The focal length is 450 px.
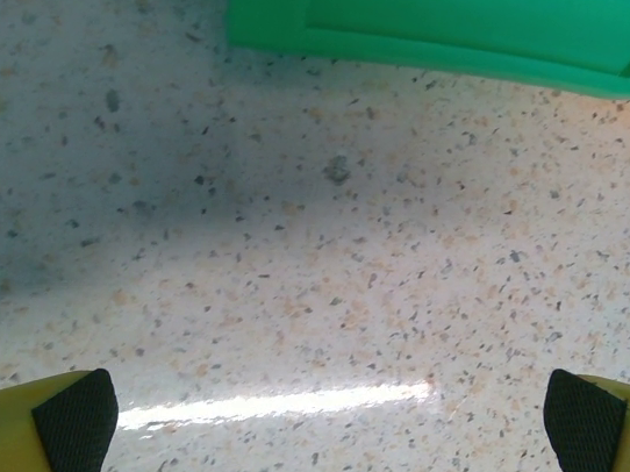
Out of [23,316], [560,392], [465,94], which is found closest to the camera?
[560,392]

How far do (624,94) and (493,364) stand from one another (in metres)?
0.10

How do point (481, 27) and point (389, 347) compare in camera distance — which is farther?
point (389, 347)

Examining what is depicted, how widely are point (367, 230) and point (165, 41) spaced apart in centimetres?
7.8

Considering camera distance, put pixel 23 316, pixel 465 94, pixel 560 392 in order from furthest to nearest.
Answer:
pixel 465 94, pixel 23 316, pixel 560 392

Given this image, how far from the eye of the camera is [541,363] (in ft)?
0.56

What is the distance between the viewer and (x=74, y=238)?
120 millimetres

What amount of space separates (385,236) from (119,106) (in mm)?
85

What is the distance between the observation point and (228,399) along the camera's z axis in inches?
5.45

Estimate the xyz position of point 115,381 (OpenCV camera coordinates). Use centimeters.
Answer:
(-5.6, 4.1, 12.9)

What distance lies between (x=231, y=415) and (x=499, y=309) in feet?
0.32

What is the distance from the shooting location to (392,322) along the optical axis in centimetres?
14.9

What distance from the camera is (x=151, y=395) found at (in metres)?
0.13

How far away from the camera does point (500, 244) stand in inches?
6.13

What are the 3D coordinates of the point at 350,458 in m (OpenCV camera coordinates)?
(0.012, 0.075, 0.153)

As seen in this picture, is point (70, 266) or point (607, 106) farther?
point (607, 106)

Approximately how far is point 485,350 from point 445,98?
0.293ft

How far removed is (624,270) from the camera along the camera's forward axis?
0.568 ft

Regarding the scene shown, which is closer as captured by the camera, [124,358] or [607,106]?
[124,358]

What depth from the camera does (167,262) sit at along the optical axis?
5.00 inches

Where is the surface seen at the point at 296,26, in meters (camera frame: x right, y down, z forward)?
(-0.004, -0.042, 0.090)

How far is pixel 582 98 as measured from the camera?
0.15m

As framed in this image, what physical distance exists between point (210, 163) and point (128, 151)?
0.02 m
